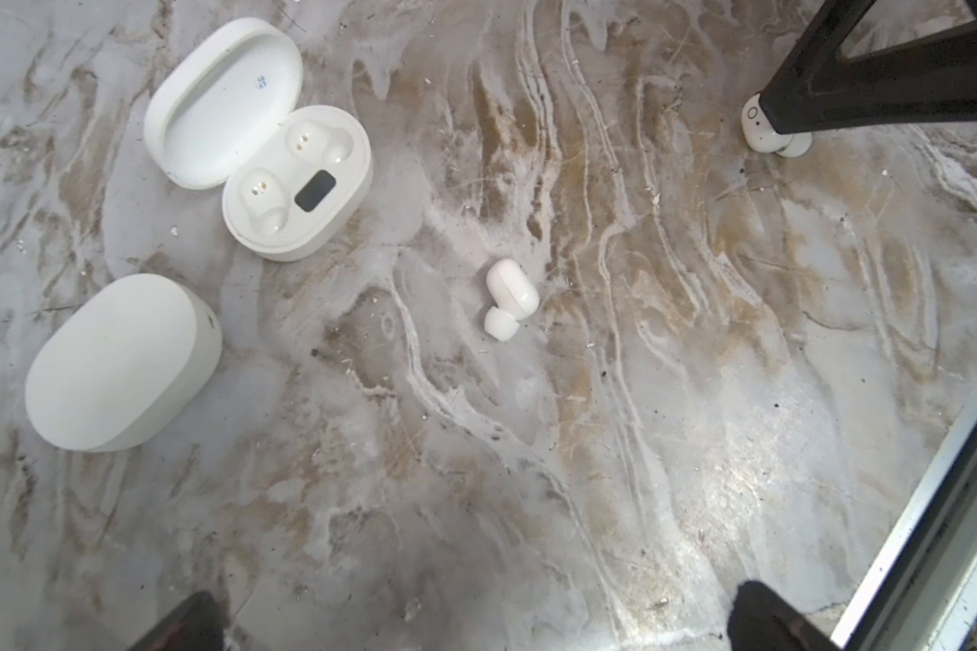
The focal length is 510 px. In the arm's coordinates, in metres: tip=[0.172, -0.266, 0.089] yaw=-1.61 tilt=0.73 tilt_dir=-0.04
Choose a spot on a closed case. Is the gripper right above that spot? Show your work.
Closed case: pixel (122, 362)
Where the gripper would land: (470, 559)
Error right in the picture ≈ -0.110 m
Error up in the picture ≈ 0.060 m
Picture right, in the arm's axes = (cos(yaw), sin(yaw)) = (cos(-1.61), sin(-1.61)) = (-0.039, -0.999)
Picture up, in the arm's axes = (-sin(yaw), cos(yaw)) = (0.999, -0.039)
Move = error right × picture right + error up × picture up = -0.110 × (-0.039, -0.999) + 0.060 × (0.999, -0.039) = (0.064, 0.108) m
Goal = tip + move = (0.172, -0.266) + (0.064, 0.108) = (0.236, -0.158) m
Length of the move = √(0.064² + 0.108²) = 0.126 m
Lined up (within 0.02 m)? 0.126 ≥ 0.02, so no
